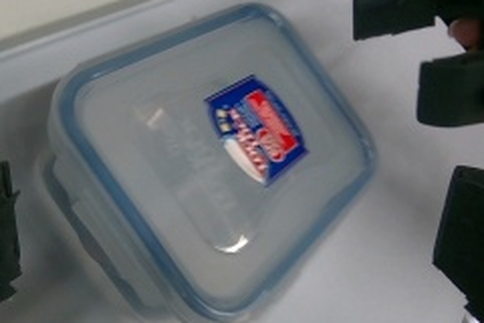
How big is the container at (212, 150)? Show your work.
Actual size ≈ 12.4 cm
Edges: (86, 250), (325, 74)
Size in pixels = √((325 - 86)² + (250 - 74)²) = 297 px
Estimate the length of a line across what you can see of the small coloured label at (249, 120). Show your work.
Actual size ≈ 3.5 cm
Edges: (226, 89), (285, 168)
Size in pixels = √((285 - 226)² + (168 - 89)²) = 99 px
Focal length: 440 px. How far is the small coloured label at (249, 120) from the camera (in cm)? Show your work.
Distance from the camera = focal length · actual size / size in pixels = 440 · 3.5 / 99 = 15.6 cm
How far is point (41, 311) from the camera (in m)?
0.15
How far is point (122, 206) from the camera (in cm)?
12.1
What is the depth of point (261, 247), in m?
0.14
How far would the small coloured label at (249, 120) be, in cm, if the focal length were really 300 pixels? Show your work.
Distance from the camera = focal length · actual size / size in pixels = 300 · 3.5 / 99 = 10.6 cm
